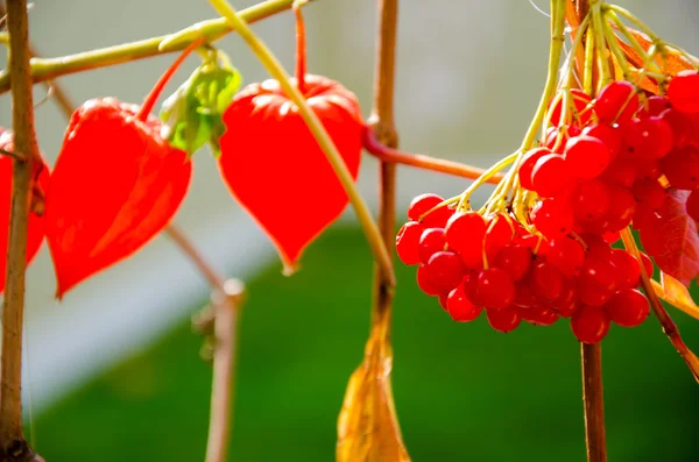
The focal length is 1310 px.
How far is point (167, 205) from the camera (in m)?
0.320
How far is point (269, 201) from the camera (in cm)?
33.2
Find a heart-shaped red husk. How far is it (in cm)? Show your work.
Position in the image: (289, 161)
Endpoints: (287, 272), (294, 79)
Size in the image = √((294 - 287)² + (272 - 79)²) = 193 px
Real size ≈ 4.9 cm
Depth = focal length · real size / size in the image = 1310 · 4.9 / 193 = 33.3 cm
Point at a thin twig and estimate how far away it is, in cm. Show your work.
Position in the image: (422, 161)
Endpoints: (364, 144), (499, 180)
Size in the image = √((499 - 364)² + (180 - 144)²) = 140 px
Real size ≈ 3.5 cm
Depth = focal length · real size / size in the image = 1310 · 3.5 / 140 = 32.8 cm
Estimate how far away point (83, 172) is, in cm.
30.9
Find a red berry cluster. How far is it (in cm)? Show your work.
Position in the image: (520, 271)
Endpoints: (396, 239), (648, 306)
Size in the image = √((648 - 396)² + (306 - 239)²) = 261 px
Real size ≈ 5.3 cm
Depth = focal length · real size / size in the image = 1310 · 5.3 / 261 = 26.6 cm
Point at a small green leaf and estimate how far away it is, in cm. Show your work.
Position in the image: (200, 105)
Endpoints: (177, 147), (226, 57)
Size in the image = √((226 - 177)² + (147 - 57)²) = 102 px
Real size ≈ 2.4 cm
Depth = focal length · real size / size in the image = 1310 · 2.4 / 102 = 30.8 cm
